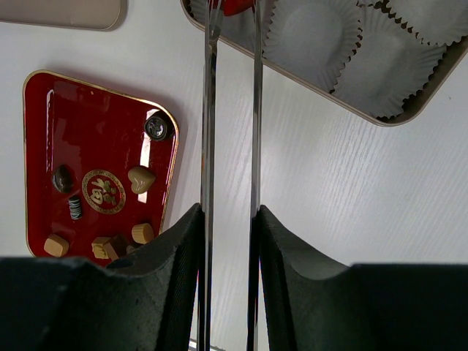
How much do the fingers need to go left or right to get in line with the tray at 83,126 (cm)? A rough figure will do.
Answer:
Left: 16 cm
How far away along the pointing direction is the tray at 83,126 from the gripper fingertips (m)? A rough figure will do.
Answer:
0.15 m
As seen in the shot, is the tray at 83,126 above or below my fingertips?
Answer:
Above
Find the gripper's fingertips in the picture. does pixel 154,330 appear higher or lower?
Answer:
Lower
